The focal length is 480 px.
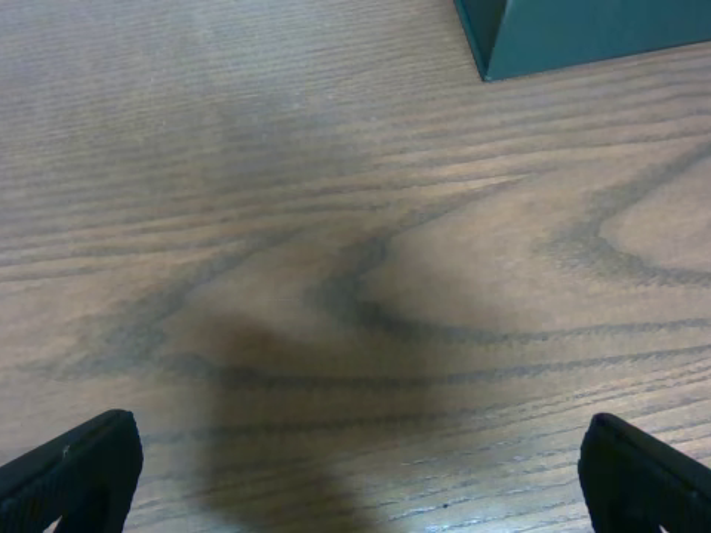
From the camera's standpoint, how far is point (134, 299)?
0.675ft

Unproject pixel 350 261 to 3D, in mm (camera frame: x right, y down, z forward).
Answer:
(-2, -2, 210)

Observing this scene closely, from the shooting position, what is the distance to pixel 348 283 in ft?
0.677

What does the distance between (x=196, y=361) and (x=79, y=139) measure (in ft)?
0.424

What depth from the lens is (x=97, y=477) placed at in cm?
8.3

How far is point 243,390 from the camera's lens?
0.192 meters

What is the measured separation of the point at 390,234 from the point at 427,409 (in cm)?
7.6

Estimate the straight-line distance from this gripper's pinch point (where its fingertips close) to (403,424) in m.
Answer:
0.097

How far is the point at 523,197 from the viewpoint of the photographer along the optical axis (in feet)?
0.717

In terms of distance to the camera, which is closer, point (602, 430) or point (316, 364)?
point (602, 430)

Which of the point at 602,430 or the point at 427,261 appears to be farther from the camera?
the point at 427,261

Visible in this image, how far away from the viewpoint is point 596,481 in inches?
3.44

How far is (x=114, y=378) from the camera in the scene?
19.4 cm

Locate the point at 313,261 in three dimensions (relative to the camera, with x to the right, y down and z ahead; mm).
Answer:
(-18, -2, 210)

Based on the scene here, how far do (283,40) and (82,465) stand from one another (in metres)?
0.232

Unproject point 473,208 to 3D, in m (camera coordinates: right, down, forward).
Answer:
(0.053, -0.026, 0.217)

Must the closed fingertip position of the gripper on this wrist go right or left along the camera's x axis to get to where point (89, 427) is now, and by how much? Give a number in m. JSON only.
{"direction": "left", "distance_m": 0.046}

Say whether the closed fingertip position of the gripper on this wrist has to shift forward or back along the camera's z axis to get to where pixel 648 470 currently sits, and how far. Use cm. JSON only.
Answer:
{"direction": "back", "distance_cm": 2.4}

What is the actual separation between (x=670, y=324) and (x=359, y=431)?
0.135m

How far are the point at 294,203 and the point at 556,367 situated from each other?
0.132 meters

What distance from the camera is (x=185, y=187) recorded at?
0.736 ft

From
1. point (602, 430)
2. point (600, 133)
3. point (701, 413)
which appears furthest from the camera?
point (600, 133)

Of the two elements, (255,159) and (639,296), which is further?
(255,159)

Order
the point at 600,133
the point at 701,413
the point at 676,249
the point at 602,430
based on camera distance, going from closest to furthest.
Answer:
the point at 602,430
the point at 701,413
the point at 676,249
the point at 600,133

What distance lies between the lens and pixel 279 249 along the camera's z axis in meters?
0.212

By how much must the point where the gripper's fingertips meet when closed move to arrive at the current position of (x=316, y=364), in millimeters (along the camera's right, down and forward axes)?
(-15, 6, 99)

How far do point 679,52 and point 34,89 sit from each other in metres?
0.333
